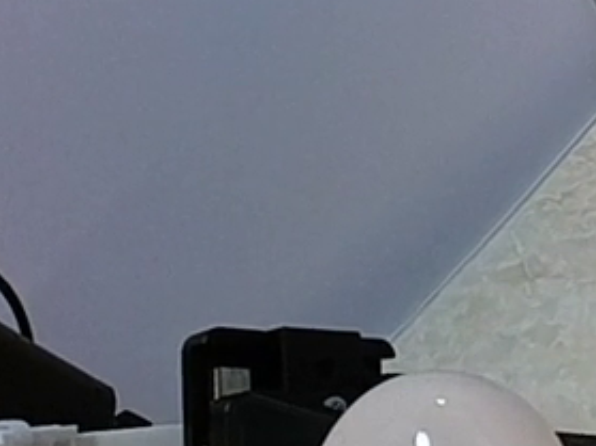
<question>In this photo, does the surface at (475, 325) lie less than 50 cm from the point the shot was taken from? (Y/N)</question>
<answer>N</answer>
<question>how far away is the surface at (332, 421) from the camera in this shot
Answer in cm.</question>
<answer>about 15.4 cm</answer>
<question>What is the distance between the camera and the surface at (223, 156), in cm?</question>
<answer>about 64.0 cm</answer>
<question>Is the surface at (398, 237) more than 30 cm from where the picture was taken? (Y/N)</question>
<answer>Y</answer>
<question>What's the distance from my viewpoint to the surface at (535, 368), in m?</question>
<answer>about 0.591 m</answer>
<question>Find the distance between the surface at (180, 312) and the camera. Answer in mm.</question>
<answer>about 669 mm</answer>
